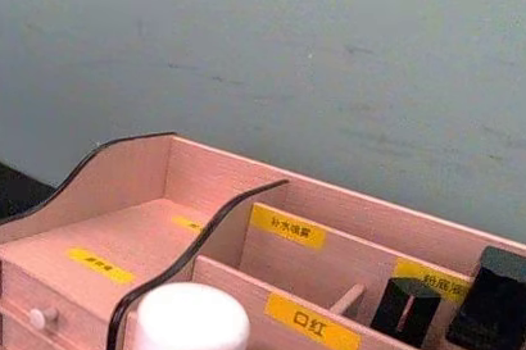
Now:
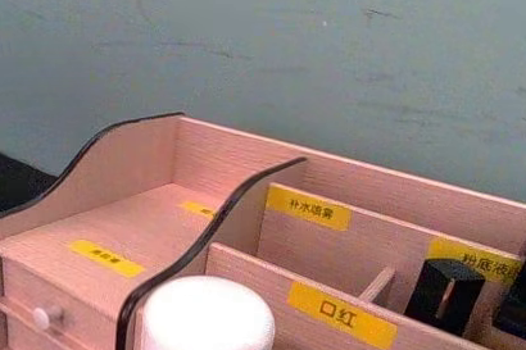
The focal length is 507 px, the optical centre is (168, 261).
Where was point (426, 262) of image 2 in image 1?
[390, 280]
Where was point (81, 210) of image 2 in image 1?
[77, 220]
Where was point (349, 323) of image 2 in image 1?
[319, 333]
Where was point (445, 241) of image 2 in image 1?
[409, 262]
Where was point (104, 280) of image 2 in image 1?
[97, 285]
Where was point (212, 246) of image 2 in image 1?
[198, 258]
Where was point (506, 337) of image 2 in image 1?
[456, 349]
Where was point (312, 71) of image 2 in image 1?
[297, 99]
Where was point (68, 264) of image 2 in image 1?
[64, 270]
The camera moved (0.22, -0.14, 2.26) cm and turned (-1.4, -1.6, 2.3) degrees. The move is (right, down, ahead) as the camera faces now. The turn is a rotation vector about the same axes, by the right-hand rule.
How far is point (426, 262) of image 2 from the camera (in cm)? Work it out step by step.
In image 1: (390, 280)
Lens distortion: small
Without the rotation = (390, 280) rotated by (1.4, 1.6, -2.3) degrees = (407, 258)
Parallax in x = 407 - 426 = -19 px
Pixels from centre = 407 - 168 = 239 px
Depth = (focal length * move right - pixels from centre * move ahead) / parallax = (507 * 0.22 - 239 * 2.26) / (-19) = (111.54 - 540.14) / (-19) = -428.6 / (-19) = 22.6 cm
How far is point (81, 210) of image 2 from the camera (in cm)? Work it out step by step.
In image 1: (77, 220)
Lens distortion: small
Without the rotation = (77, 220) rotated by (1.4, 1.6, -2.3) degrees = (90, 211)
Parallax in x = 90 - 81 = 9 px, too small to triangulate
Depth ≈ 33.6 cm
